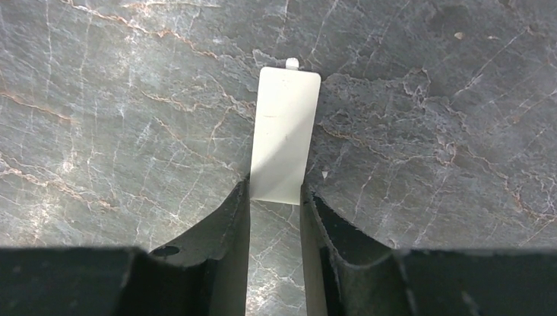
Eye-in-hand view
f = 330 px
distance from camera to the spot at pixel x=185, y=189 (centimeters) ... 15.6
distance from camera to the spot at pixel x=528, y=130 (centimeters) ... 13.6
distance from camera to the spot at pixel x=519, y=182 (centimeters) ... 14.7
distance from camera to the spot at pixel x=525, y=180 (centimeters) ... 14.6
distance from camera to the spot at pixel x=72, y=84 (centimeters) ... 13.5
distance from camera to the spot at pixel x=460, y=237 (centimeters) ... 16.2
